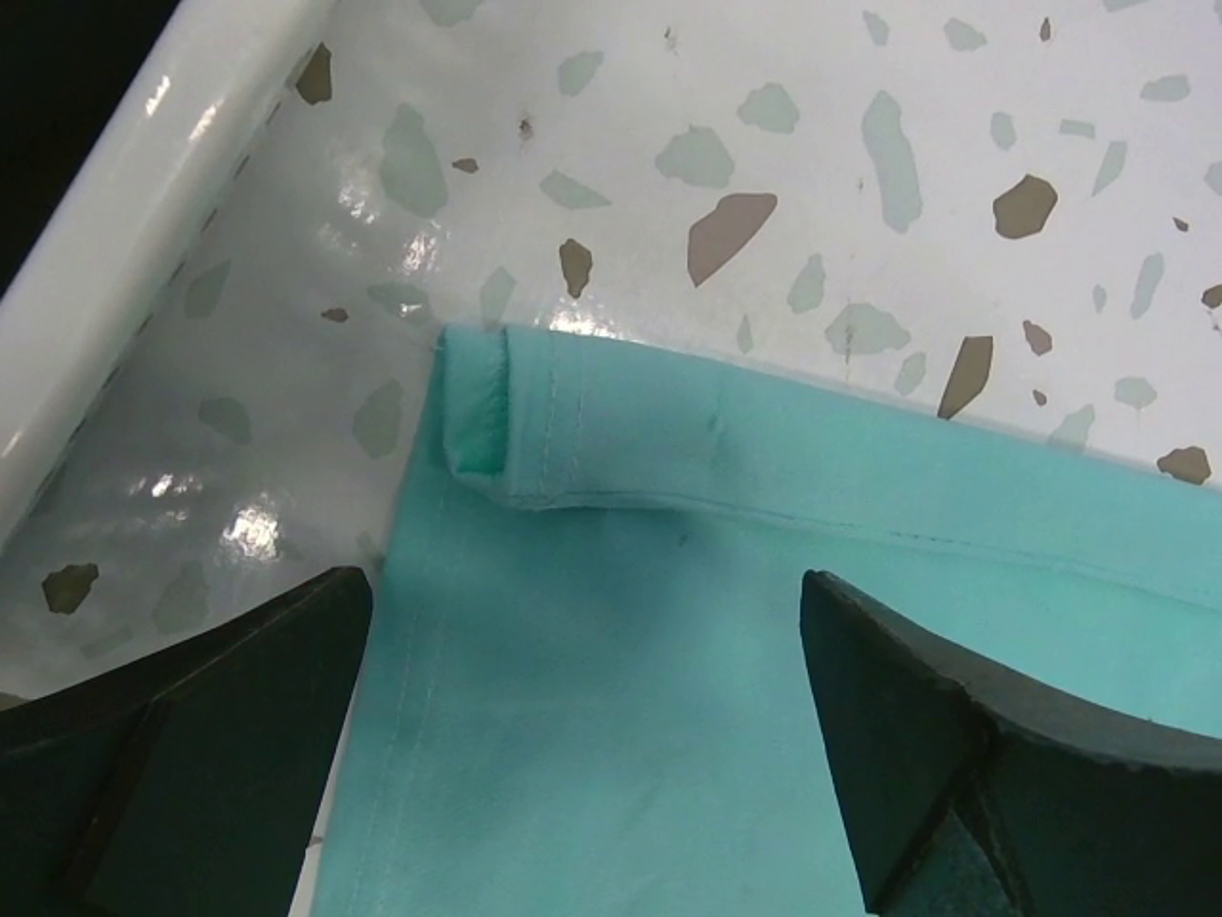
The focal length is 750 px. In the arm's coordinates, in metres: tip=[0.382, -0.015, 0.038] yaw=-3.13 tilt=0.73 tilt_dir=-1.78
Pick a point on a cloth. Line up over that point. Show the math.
Cloth: pixel (587, 740)
Spot straight below the gripper: (564, 554)
Offset right in the picture ≈ 0.005 m
Offset up in the picture ≈ -0.048 m
Picture right, in the arm's axes = (cos(yaw), sin(yaw)) = (cos(-3.13), sin(-3.13)) = (-1.000, -0.012)
Picture up, in the arm's axes = (-sin(yaw), cos(yaw)) = (0.012, -1.000)
Move = offset right × picture right + offset up × picture up = 0.005 × (-1.000, -0.012) + (-0.048) × (0.012, -1.000) = (-0.006, 0.048) m
Target = tip + move = (0.382, -0.015) + (-0.006, 0.048) = (0.376, 0.033) m
Distance to move = √((-0.006)² + 0.048²) = 0.048 m
Lined up already (within 0.02 m)? 0.048 ≥ 0.02, so no
